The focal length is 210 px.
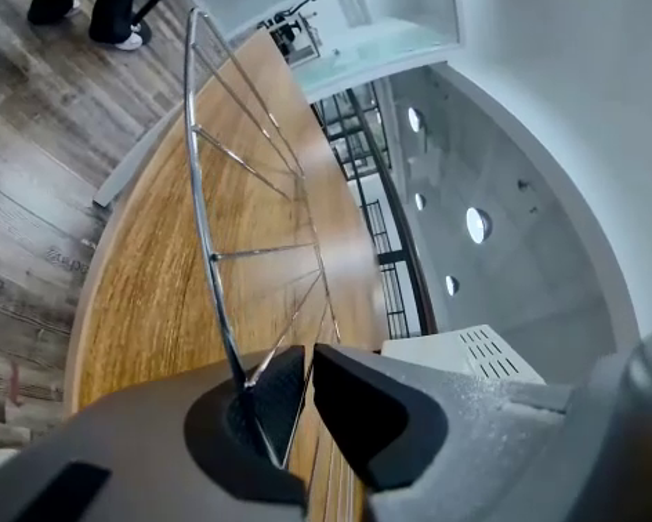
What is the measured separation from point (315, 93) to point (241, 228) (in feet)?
8.36

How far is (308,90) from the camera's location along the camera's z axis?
1.86m

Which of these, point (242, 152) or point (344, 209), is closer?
point (242, 152)

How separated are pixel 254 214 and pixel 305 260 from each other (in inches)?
3.36

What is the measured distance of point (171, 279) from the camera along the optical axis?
0.253 feet

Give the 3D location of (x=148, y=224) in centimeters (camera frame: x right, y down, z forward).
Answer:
(-7.3, -1.4, 6.8)

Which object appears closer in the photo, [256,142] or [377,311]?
[256,142]

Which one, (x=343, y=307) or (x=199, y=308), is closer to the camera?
(x=199, y=308)

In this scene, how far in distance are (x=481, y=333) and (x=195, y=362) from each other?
0.49m

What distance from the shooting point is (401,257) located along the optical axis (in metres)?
1.15

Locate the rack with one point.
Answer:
(209, 202)

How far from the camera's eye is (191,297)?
0.09 m

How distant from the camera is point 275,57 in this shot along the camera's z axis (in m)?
0.24

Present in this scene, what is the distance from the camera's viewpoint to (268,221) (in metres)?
0.16

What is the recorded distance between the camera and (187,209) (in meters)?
0.09

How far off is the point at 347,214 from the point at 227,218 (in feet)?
1.32

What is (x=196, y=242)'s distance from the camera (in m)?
0.09

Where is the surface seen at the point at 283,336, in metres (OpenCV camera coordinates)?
(-0.029, 0.053, 0.142)
